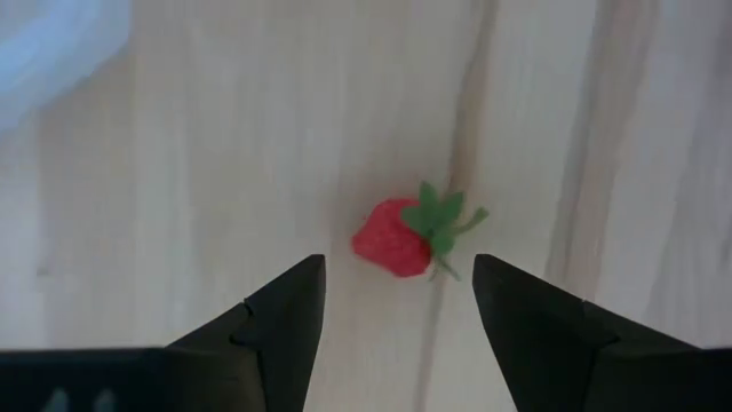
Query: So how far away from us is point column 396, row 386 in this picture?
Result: approximately 174 mm
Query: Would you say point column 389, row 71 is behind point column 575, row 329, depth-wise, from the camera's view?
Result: yes
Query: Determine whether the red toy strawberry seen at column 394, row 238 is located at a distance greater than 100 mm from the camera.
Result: yes
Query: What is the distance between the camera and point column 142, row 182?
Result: approximately 167 mm
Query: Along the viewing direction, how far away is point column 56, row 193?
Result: approximately 171 mm
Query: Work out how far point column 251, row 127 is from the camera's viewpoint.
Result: approximately 160 mm
